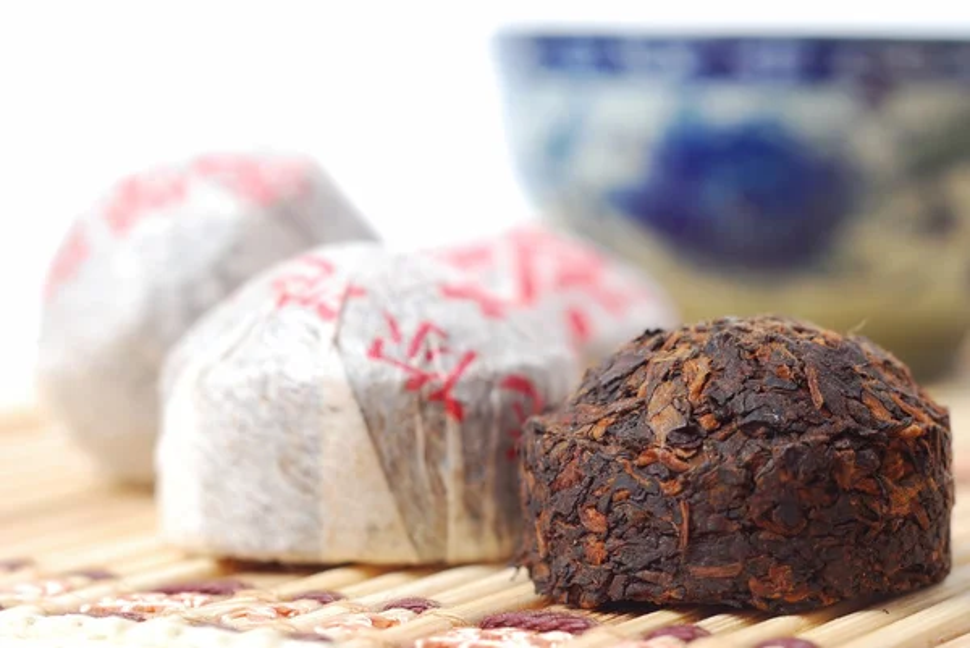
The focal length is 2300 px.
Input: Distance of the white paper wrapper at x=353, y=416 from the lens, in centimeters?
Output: 17.0 cm.
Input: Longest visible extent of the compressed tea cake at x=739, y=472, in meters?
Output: 0.029 m.
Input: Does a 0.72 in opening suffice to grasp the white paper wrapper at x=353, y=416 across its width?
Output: No.
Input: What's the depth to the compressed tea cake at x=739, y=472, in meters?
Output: 0.150 m.
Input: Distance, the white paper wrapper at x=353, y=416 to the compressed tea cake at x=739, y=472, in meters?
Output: 0.033 m.
